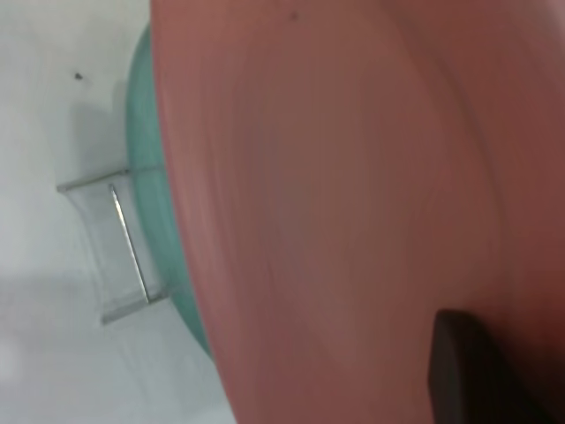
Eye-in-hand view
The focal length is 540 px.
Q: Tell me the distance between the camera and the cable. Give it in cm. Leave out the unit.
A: cable not found
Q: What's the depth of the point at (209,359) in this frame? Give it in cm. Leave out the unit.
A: 36.5
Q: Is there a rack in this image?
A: yes
